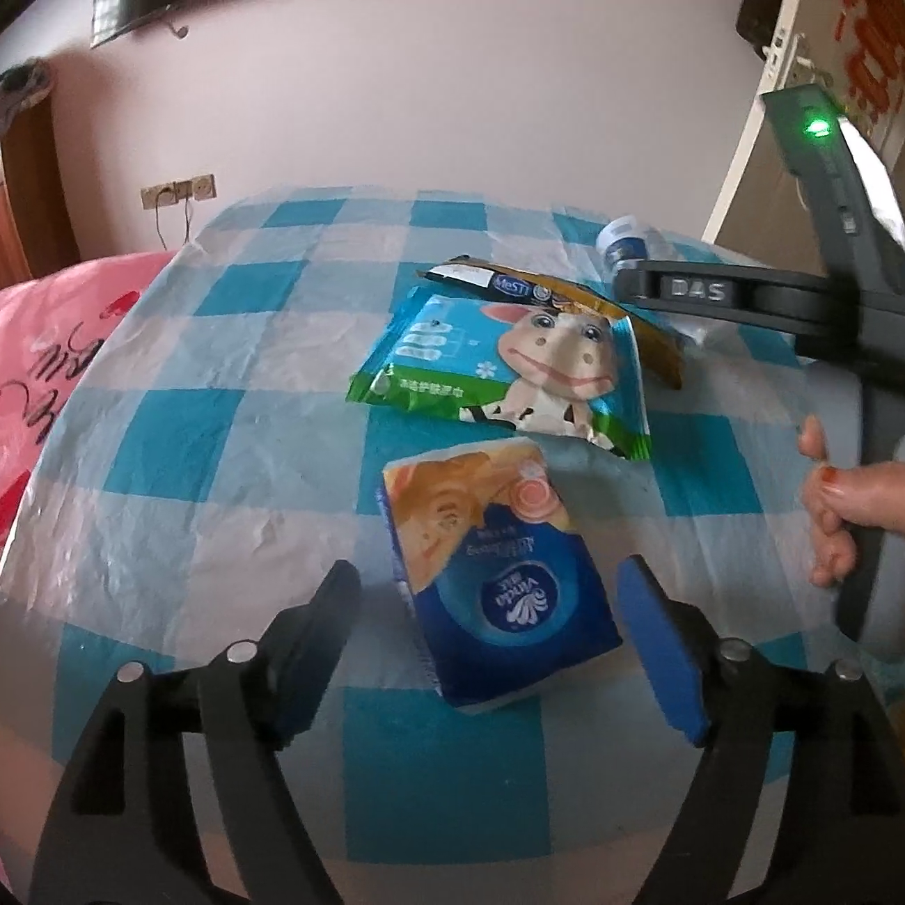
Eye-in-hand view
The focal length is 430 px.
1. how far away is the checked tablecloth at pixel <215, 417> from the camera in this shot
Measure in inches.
I'd say 5.9 inches.
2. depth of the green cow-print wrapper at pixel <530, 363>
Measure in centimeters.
That's 15.2 centimeters.
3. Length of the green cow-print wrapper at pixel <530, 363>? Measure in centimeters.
I'd put the green cow-print wrapper at pixel <530, 363> at 11.1 centimeters.
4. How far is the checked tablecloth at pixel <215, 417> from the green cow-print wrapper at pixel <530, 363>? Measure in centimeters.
Looks like 12.9 centimeters.
